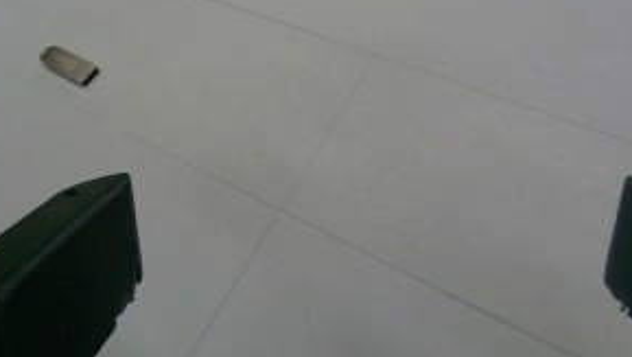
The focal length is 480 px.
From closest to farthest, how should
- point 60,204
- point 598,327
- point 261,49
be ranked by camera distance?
1. point 60,204
2. point 598,327
3. point 261,49

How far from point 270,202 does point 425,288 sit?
7.5 cm

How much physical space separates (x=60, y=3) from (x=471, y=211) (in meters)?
0.269

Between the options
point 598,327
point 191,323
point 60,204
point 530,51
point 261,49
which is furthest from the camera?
point 261,49

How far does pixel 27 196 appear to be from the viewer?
0.765 feet

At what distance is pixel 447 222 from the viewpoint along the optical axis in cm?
19.6

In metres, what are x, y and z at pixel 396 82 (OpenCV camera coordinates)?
(0.039, -0.047, 0.229)

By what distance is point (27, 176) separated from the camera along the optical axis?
238 millimetres

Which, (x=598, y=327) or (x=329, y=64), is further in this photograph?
(x=329, y=64)

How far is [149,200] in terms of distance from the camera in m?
0.222

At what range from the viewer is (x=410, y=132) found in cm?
21.6

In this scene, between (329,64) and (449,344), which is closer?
(449,344)

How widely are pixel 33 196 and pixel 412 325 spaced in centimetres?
18.7

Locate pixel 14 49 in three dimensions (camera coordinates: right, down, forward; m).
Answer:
(-0.177, -0.076, 0.279)

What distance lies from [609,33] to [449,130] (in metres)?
0.094

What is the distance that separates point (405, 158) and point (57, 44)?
0.695 feet

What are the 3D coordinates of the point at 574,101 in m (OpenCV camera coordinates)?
(0.117, -0.035, 0.211)

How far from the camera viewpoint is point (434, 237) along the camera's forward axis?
0.637 feet

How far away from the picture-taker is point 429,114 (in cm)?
21.9

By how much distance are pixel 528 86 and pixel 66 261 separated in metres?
0.208

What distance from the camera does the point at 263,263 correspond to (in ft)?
0.658

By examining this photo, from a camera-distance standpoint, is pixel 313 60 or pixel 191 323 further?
pixel 313 60

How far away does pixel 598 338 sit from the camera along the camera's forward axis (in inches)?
6.68
